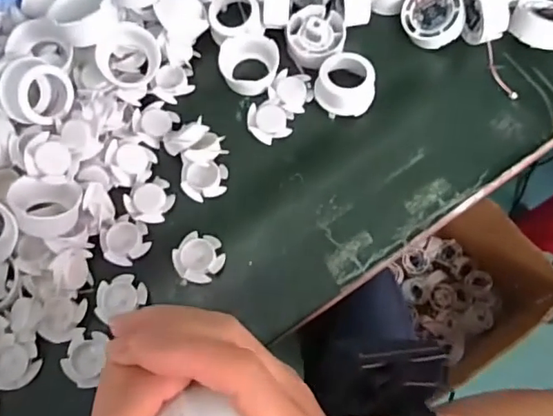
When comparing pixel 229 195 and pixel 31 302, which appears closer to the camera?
pixel 31 302

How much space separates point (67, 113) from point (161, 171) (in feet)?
0.30

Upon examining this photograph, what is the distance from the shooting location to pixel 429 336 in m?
1.07

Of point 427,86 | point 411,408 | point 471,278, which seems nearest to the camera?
point 411,408

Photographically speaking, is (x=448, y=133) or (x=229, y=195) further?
(x=448, y=133)

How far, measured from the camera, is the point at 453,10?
1.580 feet

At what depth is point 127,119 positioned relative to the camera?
48.2cm

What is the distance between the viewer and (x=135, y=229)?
45.4 centimetres

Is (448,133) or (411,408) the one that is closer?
(411,408)

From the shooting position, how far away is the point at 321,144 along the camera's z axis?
489mm

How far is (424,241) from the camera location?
1.13 metres

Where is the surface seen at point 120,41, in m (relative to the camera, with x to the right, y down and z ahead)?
(-0.138, -0.148, 0.474)

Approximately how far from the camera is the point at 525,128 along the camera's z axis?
0.47m

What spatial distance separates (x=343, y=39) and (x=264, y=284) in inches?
9.44

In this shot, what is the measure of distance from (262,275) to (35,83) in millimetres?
243

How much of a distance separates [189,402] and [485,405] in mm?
207

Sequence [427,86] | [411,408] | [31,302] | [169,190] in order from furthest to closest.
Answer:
1. [427,86]
2. [169,190]
3. [31,302]
4. [411,408]

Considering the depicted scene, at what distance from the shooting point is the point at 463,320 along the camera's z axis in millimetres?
1068

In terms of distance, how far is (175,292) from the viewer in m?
0.44

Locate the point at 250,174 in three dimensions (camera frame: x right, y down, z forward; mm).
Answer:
(-23, -30, 478)

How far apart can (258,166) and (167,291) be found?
5.32 inches

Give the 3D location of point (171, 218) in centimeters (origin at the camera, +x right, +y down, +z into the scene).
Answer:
(-9.0, 0.9, 46.3)

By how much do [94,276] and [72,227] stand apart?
0.05 m
